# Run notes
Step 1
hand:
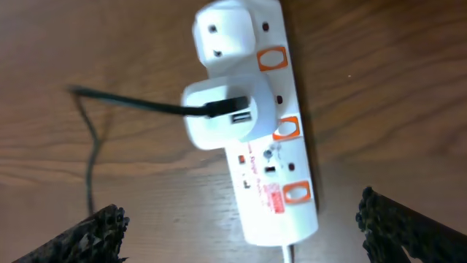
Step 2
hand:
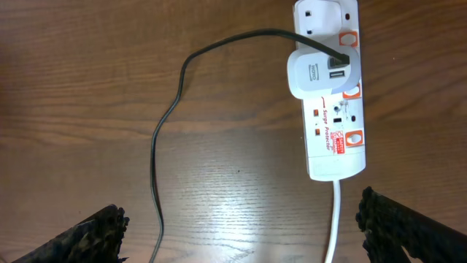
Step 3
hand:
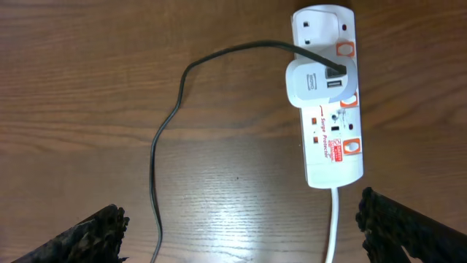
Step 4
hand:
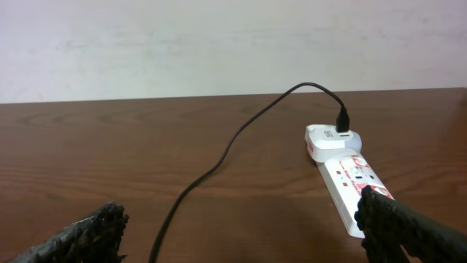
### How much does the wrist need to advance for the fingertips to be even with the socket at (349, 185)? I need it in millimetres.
168 millimetres.

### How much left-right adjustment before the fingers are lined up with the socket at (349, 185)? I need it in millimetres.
Right by 146 millimetres.

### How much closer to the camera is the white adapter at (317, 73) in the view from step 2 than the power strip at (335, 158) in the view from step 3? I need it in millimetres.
44 millimetres.

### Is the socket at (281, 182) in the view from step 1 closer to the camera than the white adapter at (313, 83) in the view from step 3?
Yes.

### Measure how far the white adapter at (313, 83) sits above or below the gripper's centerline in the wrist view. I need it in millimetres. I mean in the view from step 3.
Up by 16 millimetres.

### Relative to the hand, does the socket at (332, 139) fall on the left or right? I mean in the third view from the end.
Right.

